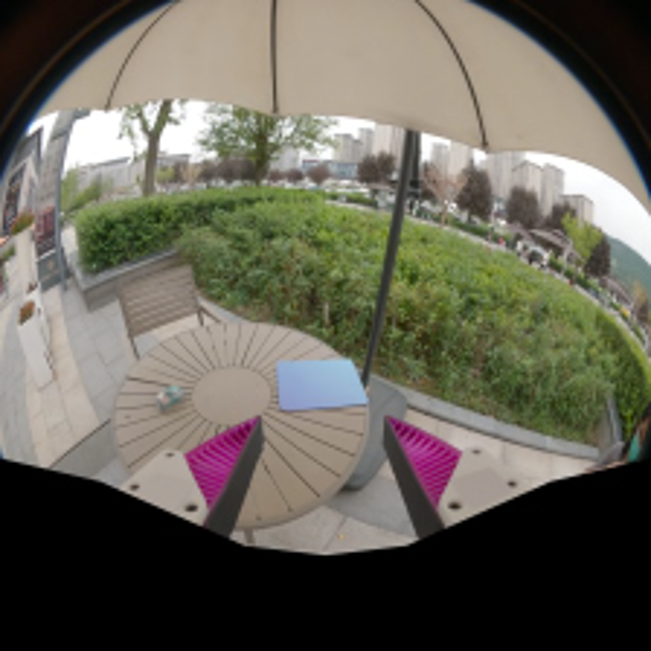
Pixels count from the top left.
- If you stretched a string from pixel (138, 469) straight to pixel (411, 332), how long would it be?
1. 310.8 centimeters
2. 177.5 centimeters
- 2
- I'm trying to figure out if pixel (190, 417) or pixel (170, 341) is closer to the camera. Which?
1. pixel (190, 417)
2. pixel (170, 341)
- 1
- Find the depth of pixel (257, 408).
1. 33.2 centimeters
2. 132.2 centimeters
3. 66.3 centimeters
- 3
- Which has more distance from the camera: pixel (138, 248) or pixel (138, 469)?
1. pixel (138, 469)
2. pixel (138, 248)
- 2
